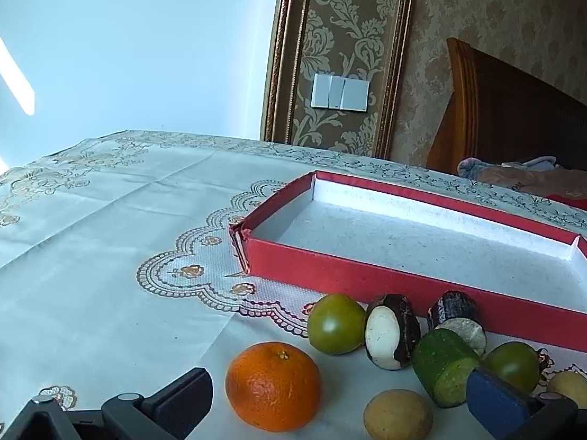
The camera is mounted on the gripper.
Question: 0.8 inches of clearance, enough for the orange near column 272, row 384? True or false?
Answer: false

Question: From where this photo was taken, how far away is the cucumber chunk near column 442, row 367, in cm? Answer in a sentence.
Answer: The distance between the lens and the cucumber chunk near column 442, row 367 is 19.1 centimeters.

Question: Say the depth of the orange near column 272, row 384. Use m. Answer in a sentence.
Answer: Looking through the camera, the orange near column 272, row 384 is about 0.160 meters away.

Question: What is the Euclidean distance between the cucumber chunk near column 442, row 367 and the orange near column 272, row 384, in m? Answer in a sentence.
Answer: Going straight from the cucumber chunk near column 442, row 367 to the orange near column 272, row 384 covers 0.085 meters.

